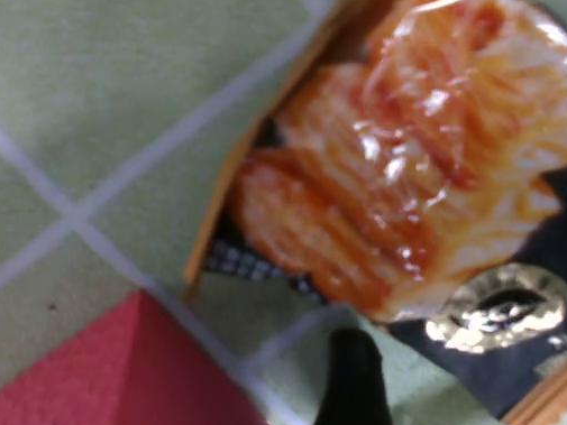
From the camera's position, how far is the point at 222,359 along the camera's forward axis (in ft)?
0.388

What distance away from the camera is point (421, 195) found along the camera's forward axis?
93 millimetres

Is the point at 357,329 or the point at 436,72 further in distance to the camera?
the point at 357,329

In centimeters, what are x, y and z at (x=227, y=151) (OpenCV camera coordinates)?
(-0.9, -0.9, 10.6)

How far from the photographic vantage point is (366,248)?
0.312 feet

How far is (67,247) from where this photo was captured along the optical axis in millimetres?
109

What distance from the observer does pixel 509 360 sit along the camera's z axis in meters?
0.110

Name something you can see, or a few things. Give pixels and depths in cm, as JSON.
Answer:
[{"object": "dark snack bag", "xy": [435, 150], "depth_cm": 9.1}]

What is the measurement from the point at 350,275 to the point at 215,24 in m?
0.041

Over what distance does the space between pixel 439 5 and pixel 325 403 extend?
54 mm

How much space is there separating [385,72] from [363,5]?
0.034ft

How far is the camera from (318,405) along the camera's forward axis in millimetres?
123

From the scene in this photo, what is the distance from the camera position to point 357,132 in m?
0.091

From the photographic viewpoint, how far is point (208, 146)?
0.345ft

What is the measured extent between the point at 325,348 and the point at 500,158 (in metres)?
0.046

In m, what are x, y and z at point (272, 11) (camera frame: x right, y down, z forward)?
(-0.002, -0.029, 0.099)

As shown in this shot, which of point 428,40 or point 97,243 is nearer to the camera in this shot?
point 428,40
